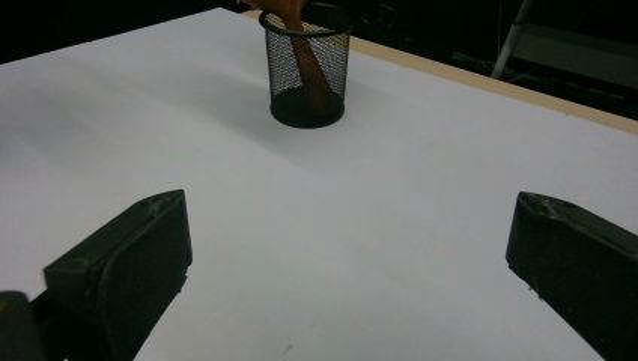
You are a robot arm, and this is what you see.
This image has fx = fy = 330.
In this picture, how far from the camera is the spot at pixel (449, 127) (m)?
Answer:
Approx. 0.346 m
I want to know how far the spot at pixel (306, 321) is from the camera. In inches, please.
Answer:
Approx. 7.6 in
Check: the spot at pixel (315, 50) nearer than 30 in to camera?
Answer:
Yes
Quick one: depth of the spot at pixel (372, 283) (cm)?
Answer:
Approx. 21.2 cm
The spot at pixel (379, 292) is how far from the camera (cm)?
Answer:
Approx. 20.7 cm
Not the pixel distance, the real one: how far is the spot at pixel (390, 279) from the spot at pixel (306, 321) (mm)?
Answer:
Approx. 61 mm
